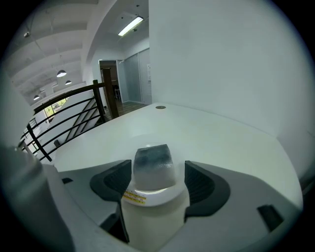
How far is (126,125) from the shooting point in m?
0.309

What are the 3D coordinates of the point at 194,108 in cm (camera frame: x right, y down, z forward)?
(24.7, -10.7, 44.3)

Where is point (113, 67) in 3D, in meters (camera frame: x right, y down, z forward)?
(-2.551, -3.415, 3.400)

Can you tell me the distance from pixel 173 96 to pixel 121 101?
4997 millimetres

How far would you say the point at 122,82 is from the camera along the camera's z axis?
4.006 m

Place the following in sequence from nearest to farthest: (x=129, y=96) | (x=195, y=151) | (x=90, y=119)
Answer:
(x=195, y=151) < (x=90, y=119) < (x=129, y=96)

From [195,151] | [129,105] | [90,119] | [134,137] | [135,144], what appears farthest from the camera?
[129,105]

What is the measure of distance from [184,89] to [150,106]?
0.252 meters

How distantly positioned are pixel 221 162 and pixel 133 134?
0.914 ft

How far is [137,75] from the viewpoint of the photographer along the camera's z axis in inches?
129.60

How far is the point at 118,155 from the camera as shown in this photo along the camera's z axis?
0.589 feet

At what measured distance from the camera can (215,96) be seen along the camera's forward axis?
1.088 ft

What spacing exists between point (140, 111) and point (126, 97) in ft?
16.083

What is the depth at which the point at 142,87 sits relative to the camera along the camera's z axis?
3458 millimetres

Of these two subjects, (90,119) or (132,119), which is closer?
(132,119)

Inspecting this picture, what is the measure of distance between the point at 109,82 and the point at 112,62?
144.39 inches

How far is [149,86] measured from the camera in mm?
3181

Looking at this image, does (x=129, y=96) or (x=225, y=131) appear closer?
(x=225, y=131)

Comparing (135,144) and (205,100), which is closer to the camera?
(135,144)

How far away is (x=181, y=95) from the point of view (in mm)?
460

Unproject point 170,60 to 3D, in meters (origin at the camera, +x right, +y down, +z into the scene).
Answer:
(0.092, -0.416, 0.388)

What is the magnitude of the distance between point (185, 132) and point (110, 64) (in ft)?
17.547

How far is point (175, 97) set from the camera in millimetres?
495
